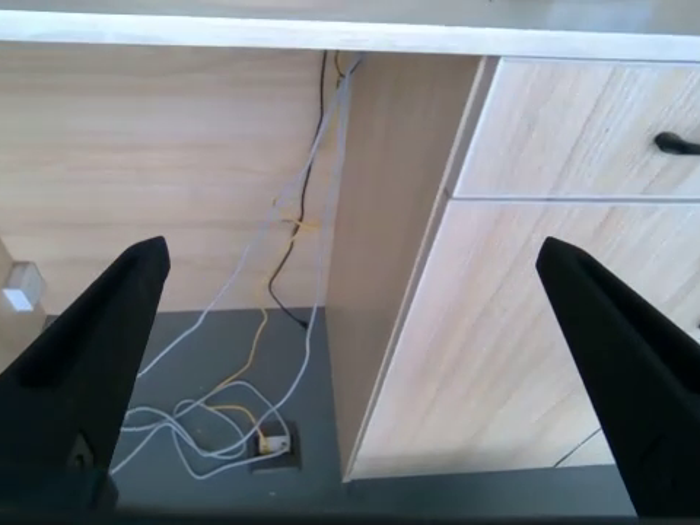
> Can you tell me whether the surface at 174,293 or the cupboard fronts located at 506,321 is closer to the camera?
cupboard fronts located at 506,321
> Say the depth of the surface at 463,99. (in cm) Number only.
40.8
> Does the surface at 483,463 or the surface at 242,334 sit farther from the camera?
surface at 242,334
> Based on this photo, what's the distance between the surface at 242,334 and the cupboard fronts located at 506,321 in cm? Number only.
84.0
